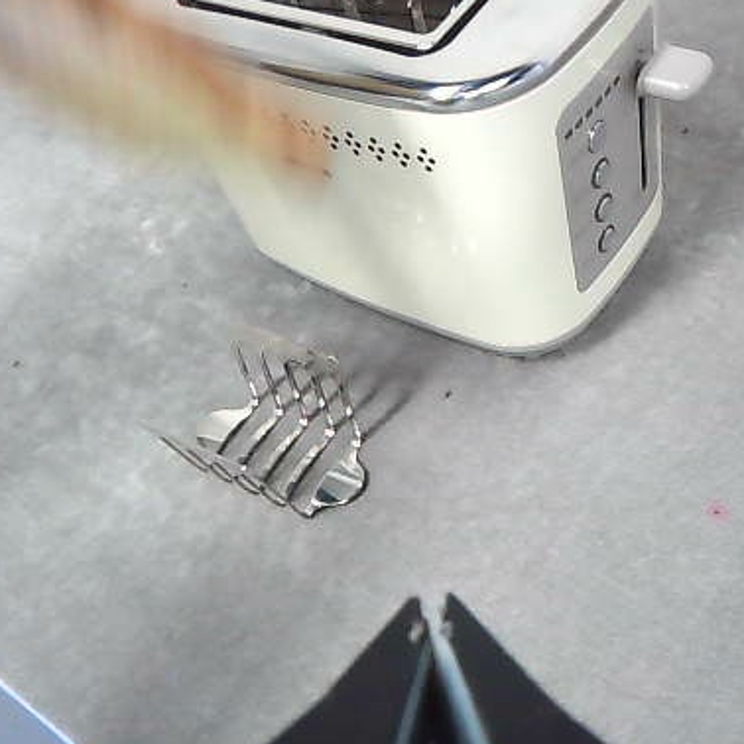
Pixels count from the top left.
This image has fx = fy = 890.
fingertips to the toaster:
29 centimeters
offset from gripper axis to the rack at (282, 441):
left by 9 centimeters and down by 11 centimeters
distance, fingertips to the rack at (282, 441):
39 centimeters
